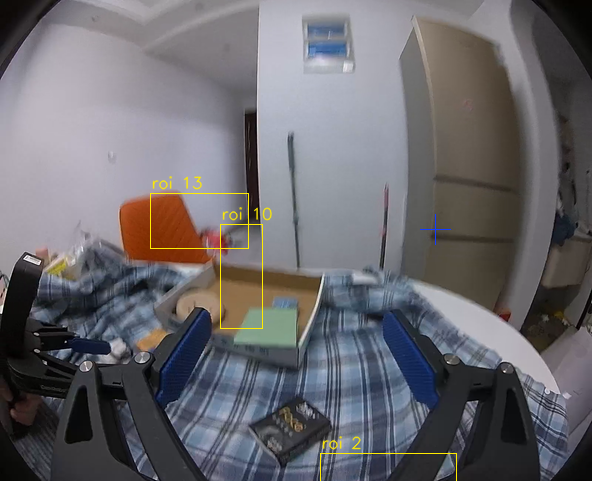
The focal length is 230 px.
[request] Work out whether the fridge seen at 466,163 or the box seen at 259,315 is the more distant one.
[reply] the fridge
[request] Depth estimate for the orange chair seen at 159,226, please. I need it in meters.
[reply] 0.91m
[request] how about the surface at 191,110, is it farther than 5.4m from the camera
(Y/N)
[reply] N
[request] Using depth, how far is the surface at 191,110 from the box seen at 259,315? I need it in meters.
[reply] 3.00m
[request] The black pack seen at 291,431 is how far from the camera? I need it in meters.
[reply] 0.15m
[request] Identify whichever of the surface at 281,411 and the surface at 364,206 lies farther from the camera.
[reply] the surface at 364,206
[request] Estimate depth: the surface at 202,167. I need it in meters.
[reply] 2.79m
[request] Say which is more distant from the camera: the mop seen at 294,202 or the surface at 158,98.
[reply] the surface at 158,98
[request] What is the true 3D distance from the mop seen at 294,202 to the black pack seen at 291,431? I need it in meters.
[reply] 1.36m
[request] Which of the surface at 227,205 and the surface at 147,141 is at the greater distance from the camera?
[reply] the surface at 227,205
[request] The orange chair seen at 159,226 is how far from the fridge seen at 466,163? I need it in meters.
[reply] 1.38m
